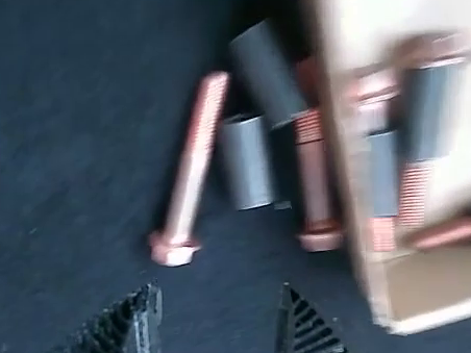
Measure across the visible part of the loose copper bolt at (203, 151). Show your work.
Real span ≈ 8.5 cm
Opposite edges: (167, 265), (229, 74)
Span in pixels = √((229 - 167)² + (265 - 74)²) = 201 px
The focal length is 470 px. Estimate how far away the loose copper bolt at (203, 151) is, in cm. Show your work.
Depth = focal length × real span / span in pixels = 470 × 8.5 / 201 = 19.9 cm
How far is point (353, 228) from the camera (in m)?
0.192
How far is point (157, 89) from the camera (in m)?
0.190
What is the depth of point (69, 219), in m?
0.208
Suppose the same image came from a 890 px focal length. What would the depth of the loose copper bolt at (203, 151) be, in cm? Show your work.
Depth = focal length × real span / span in pixels = 890 × 8.5 / 201 = 37.6 cm
